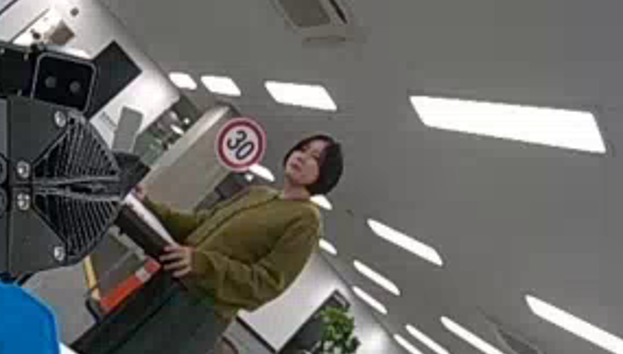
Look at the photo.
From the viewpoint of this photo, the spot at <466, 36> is 2.704 meters away.
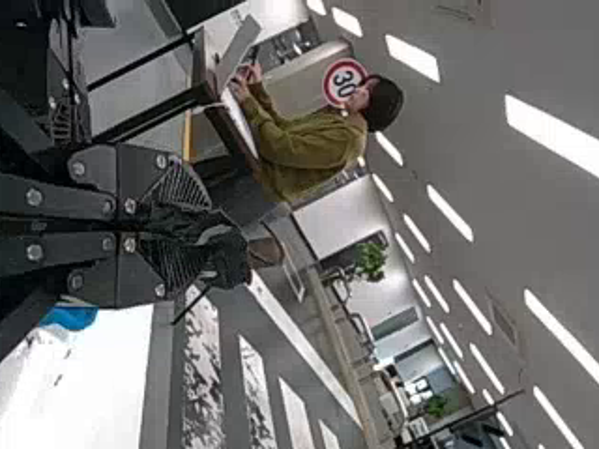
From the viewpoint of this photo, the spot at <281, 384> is 3.770 meters away.
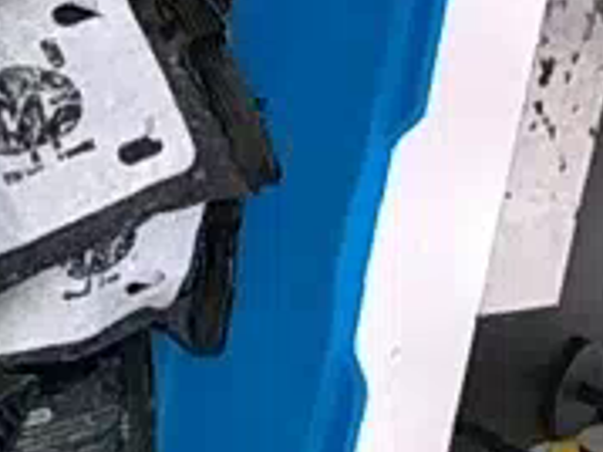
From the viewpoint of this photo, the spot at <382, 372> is 0.379 meters away.
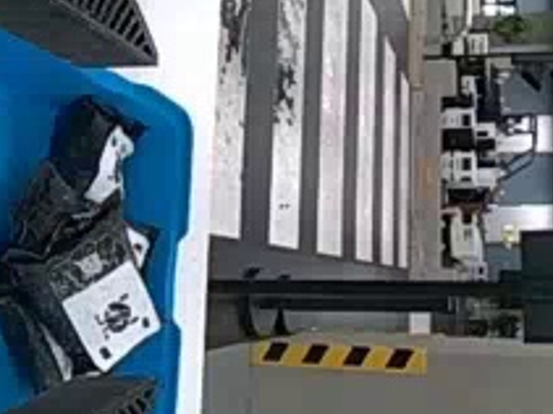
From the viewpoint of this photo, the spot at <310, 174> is 3.439 meters away.
